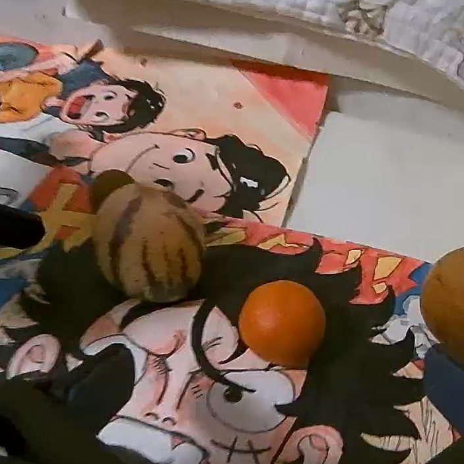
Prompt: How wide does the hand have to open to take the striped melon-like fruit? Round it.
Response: approximately 0.05 meters

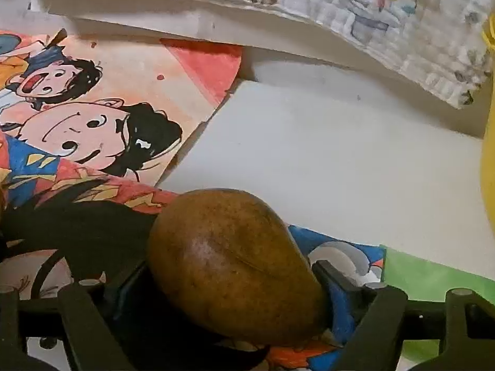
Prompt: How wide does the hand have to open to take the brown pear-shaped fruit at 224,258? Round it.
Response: approximately 0.04 meters

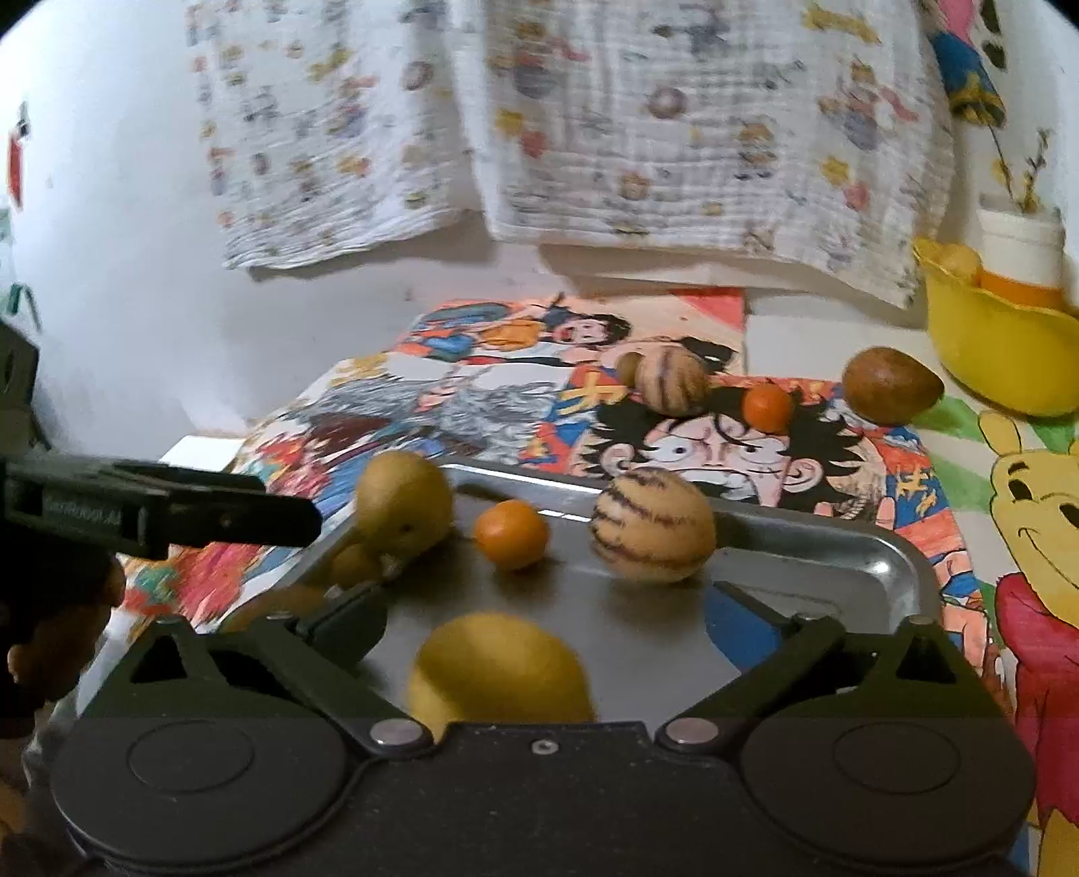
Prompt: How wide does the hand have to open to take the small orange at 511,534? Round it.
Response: approximately 0.03 meters

